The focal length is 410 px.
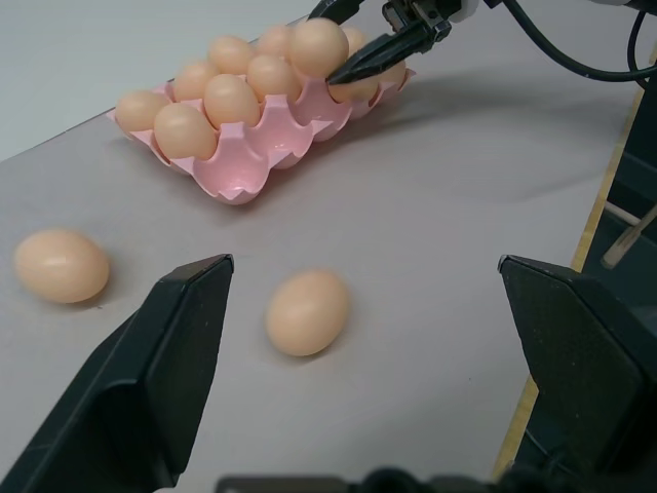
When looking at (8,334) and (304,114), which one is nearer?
(8,334)

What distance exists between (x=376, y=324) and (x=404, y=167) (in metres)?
0.140

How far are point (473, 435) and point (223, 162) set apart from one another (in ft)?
0.736

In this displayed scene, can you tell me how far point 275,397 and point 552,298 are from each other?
15.0 cm

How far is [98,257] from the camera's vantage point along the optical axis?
0.220m

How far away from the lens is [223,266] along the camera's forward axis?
0.302 feet

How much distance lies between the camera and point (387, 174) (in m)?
0.306

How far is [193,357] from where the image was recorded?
74mm

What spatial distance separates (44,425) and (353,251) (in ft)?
0.690

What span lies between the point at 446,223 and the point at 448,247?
2.1 centimetres

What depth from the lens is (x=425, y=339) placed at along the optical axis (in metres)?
0.221

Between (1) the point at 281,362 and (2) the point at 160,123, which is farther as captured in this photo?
(2) the point at 160,123

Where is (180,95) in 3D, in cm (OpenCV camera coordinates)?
(-11.4, -11.8, 30.7)

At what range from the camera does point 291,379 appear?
0.667ft

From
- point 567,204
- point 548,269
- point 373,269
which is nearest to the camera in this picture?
point 548,269

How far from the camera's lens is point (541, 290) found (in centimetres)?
8.5

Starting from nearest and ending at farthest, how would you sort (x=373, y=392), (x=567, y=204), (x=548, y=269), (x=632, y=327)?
(x=632, y=327), (x=548, y=269), (x=373, y=392), (x=567, y=204)

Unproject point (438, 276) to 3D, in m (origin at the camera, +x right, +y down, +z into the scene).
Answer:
(0.067, 0.017, 0.248)

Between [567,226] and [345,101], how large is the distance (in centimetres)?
18.6

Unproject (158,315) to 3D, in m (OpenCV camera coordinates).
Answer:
(-0.029, 0.011, 0.068)

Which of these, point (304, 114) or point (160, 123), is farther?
point (304, 114)

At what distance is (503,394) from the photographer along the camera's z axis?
204mm

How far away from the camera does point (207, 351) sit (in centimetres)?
8.1
